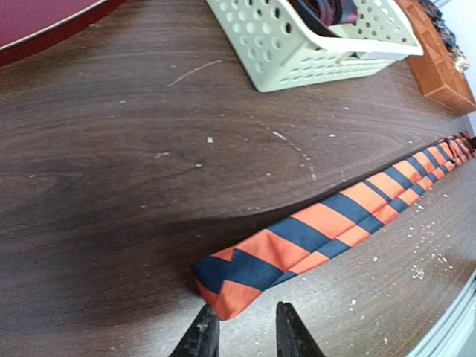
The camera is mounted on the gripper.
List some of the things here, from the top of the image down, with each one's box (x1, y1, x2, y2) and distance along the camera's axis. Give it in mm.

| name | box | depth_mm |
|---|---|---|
| light green plastic basket | [206, 0, 423, 92] | 158 |
| brown wooden box | [396, 0, 476, 115] | 319 |
| dark rolled necktie | [290, 0, 358, 37] | 188 |
| orange and navy striped necktie | [193, 132, 475, 320] | 142 |

